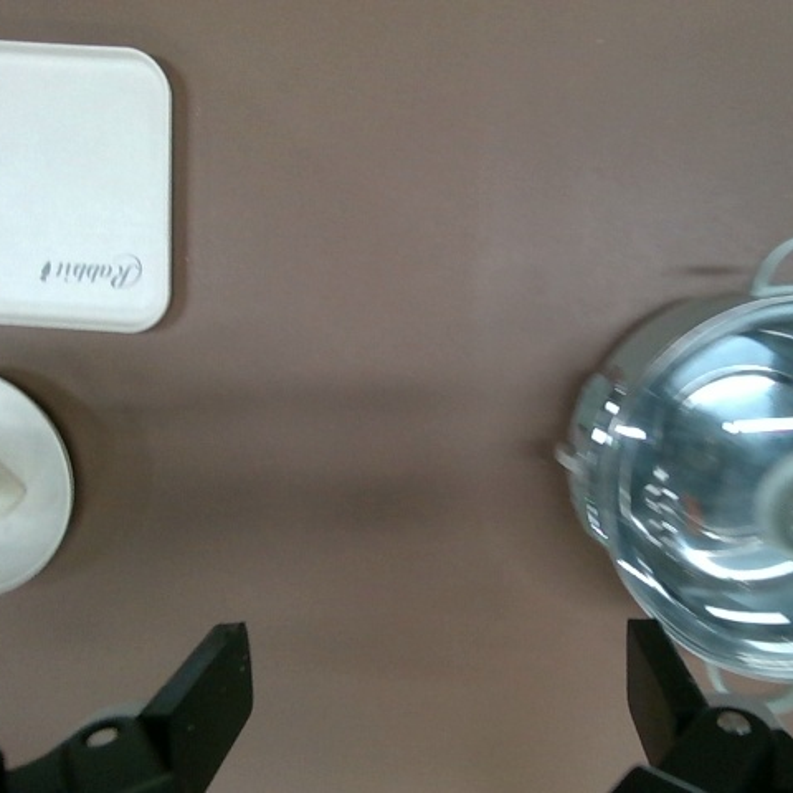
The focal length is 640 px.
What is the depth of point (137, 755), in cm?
9.9
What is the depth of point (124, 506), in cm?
55.5
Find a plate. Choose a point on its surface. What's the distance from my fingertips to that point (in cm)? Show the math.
Where the fingertips would meet: pixel (439, 631), depth ≈ 16.4 cm
Plate: pixel (22, 555), depth ≈ 55.0 cm
Forward = object depth - fingertip depth = 55.0 - 16.4 = 38.6 cm
Right of the fingertips ≈ -38.8 cm
Down from the fingertips ≈ 7.7 cm
Straight-line distance = √(forward² + right² + down²) = √(38.6² + (-38.8)² + 7.7²) = 55.3 cm
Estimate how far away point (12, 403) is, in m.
0.534
